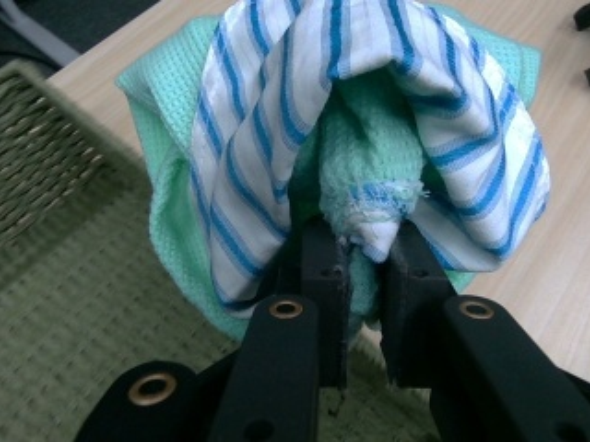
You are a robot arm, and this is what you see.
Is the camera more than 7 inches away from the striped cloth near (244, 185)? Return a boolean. False
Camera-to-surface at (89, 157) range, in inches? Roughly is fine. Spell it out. Thirteen inches
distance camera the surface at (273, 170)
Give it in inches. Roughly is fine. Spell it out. Three inches
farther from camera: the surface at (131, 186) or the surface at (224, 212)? The surface at (131, 186)
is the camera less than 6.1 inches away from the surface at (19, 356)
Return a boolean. False
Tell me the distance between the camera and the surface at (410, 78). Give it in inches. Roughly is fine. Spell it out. Three inches
